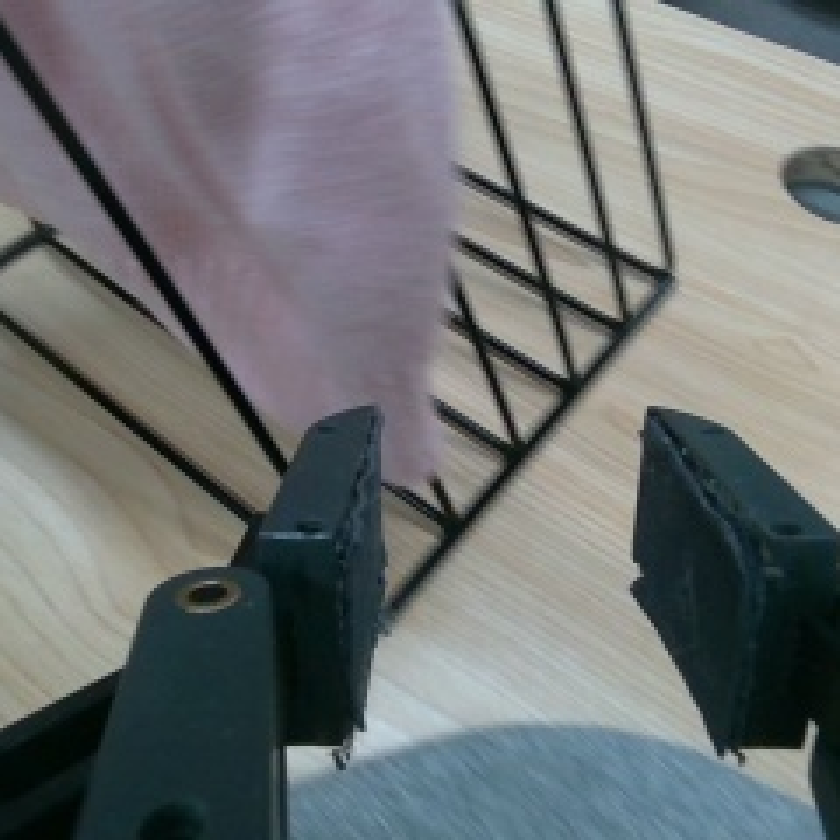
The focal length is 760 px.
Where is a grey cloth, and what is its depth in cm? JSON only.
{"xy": [512, 782], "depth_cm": 17.1}
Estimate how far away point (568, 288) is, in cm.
26.6
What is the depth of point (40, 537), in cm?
20.8
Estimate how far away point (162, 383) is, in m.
0.238
